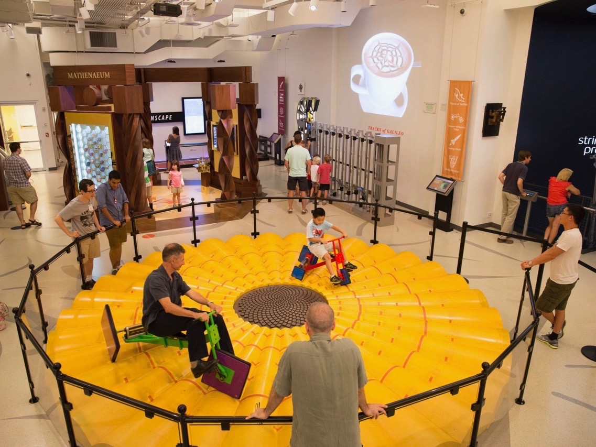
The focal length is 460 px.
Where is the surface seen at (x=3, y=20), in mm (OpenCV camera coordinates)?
(-6487, -4467, 10172)

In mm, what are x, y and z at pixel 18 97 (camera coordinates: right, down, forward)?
(-8827, -3991, 14594)

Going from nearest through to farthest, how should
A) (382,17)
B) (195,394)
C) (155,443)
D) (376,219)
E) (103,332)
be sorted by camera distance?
1. (155,443)
2. (195,394)
3. (103,332)
4. (376,219)
5. (382,17)

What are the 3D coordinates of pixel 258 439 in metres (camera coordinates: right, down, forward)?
(-0.30, 1.63, 3.49)

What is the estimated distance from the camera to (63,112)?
34.2 feet

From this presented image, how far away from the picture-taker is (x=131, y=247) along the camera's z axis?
748 cm

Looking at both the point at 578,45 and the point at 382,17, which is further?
the point at 382,17

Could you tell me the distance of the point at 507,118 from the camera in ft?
30.5

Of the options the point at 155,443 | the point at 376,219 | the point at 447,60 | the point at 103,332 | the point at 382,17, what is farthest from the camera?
the point at 382,17

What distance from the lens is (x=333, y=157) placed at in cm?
1181

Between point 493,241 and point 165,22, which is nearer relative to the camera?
point 493,241

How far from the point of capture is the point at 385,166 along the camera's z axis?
31.9ft

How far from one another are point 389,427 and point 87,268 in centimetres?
496

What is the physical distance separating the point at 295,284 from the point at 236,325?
4.58 feet

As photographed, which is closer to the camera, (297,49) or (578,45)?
(578,45)

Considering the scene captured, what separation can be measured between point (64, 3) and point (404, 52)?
7.26 m

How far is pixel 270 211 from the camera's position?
9.30m

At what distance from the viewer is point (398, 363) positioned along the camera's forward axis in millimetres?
4734

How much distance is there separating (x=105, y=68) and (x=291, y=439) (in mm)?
8716

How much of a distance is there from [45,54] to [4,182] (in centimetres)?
620

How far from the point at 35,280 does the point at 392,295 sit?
14.2 ft

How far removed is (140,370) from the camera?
457cm

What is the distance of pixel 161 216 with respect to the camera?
9.38 metres
